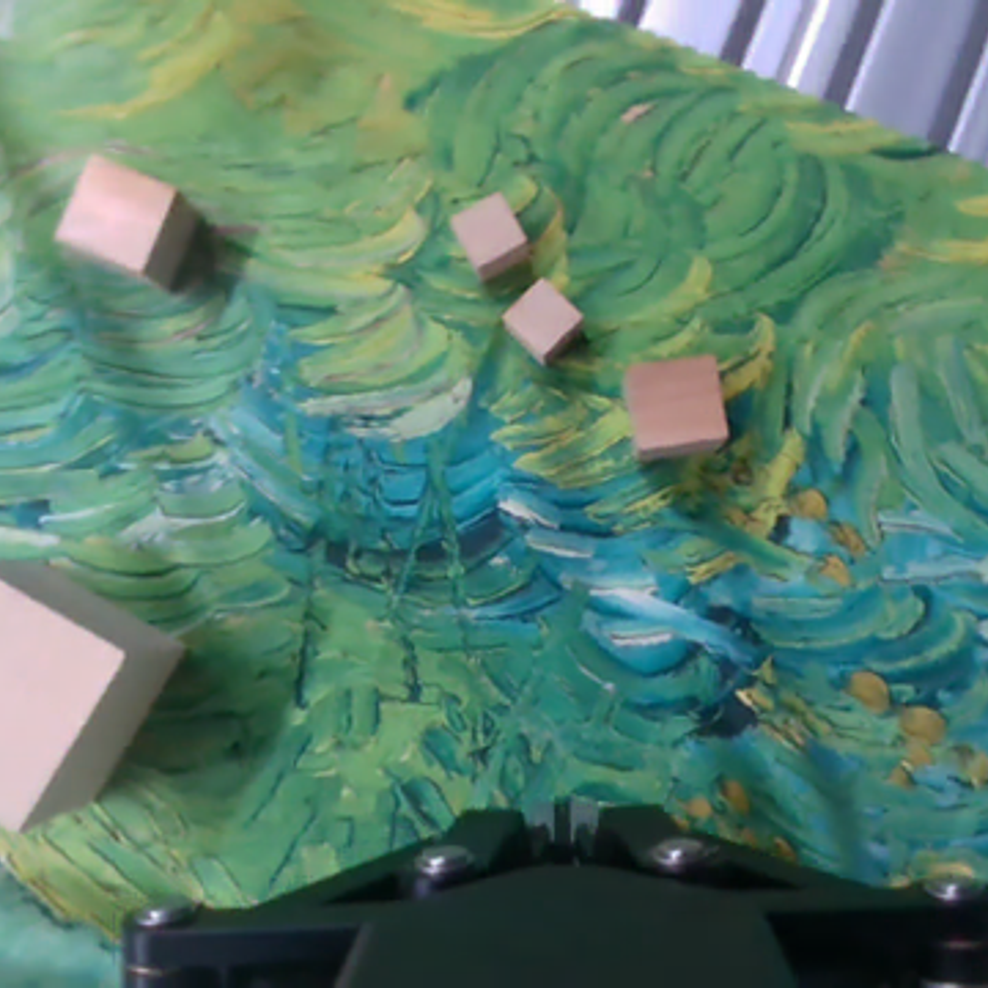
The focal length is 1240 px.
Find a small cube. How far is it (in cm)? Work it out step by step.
Location: (127, 223)
Endpoints: (111, 267), (149, 176)
Apparent size = √((149 − 111)² + (267 − 176)²) = 99 px
Real size ≈ 3.2 cm
Depth = focal length × real size / apparent size = 1240 × 3.2 / 99 = 40.1 cm
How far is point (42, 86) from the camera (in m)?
0.439
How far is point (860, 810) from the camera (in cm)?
42.2
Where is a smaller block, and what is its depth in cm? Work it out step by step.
Location: (487, 229)
Endpoints: (475, 206), (509, 269)
Apparent size = √((509 − 475)² + (269 − 206)²) = 72 px
Real size ≈ 2.4 cm
Depth = focal length × real size / apparent size = 1240 × 2.4 / 72 = 41.3 cm
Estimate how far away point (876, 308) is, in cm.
43.8
